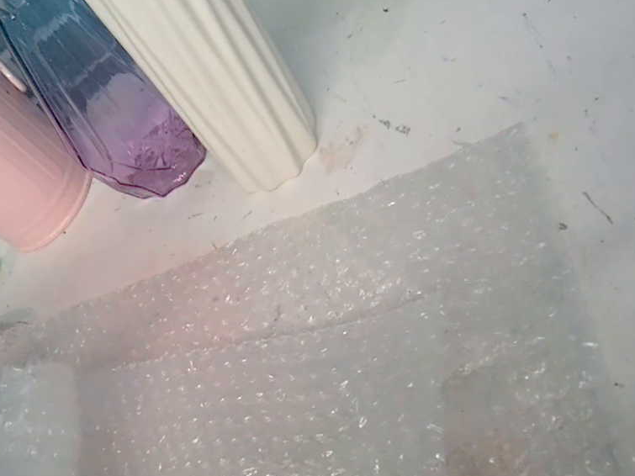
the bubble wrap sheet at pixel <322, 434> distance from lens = 247 mm
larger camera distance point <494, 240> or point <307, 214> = Point <307, 214>
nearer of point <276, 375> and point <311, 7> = Point <276, 375>
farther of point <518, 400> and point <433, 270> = Point <433, 270>
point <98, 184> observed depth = 430 mm
